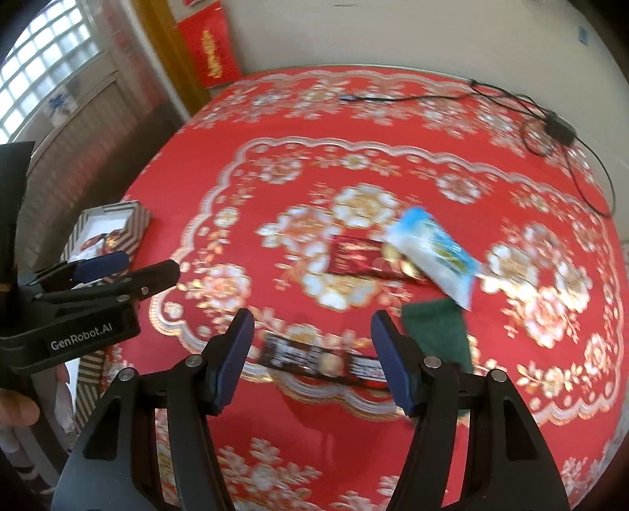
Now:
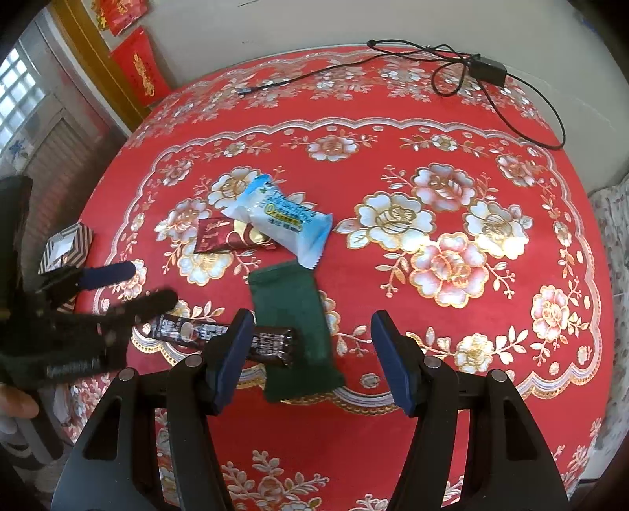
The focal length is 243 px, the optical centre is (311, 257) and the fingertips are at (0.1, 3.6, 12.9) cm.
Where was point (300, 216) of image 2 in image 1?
[467, 262]
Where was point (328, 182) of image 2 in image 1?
[463, 225]
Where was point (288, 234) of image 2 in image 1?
[451, 275]
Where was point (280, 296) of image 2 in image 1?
[434, 331]
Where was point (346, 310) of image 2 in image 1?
[483, 347]
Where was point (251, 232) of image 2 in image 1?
[405, 264]
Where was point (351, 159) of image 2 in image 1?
[477, 205]
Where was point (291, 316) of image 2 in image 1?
[443, 350]
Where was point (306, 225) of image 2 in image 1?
[468, 270]
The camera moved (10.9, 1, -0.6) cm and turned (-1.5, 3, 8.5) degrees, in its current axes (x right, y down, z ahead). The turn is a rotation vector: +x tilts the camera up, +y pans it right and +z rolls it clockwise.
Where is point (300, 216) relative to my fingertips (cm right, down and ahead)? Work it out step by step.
In image 1: (467, 262)
Lens distortion: too large to triangulate
Depth ~ 16.0 cm
Right of the camera = (x - centre x) * depth / focal length = (300 - 311) * 16.0 / 243 = -0.7 cm
Down from the camera = (y - centre y) * depth / focal length = (216 - 257) * 16.0 / 243 = -2.7 cm
Offset = (right, down, depth) - fingertips = (-0.7, -2.7, 16.0) - (0.1, 3.6, 12.9) = (-0.8, -6.3, 3.1) cm
Would the fingertips close on that exact spot? no
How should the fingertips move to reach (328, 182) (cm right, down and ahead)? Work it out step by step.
In image 1: (463, 225)
Lens distortion: too large to triangulate
Depth ~ 20.4 cm
Right of the camera ~ 1.4 cm
Down from the camera ~ -6.5 cm
Offset = (right, down, depth) - fingertips = (1.4, -6.5, 20.4) - (0.1, 3.6, 12.9) = (1.3, -10.1, 7.5) cm
Would the fingertips close on that exact spot? no
